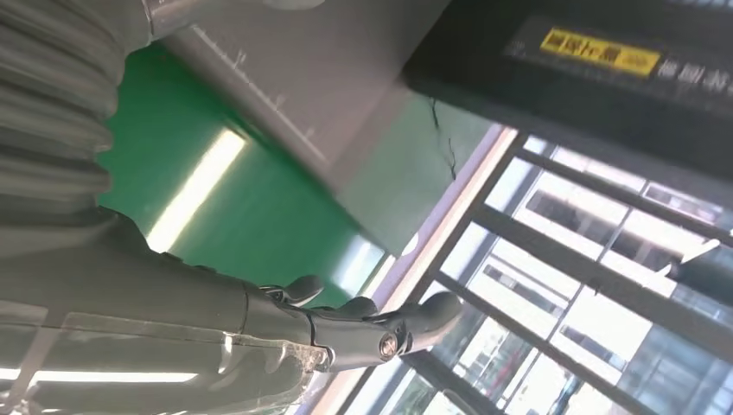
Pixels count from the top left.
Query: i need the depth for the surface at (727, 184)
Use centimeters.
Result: The surface at (727, 184) is at a depth of 26.1 cm.
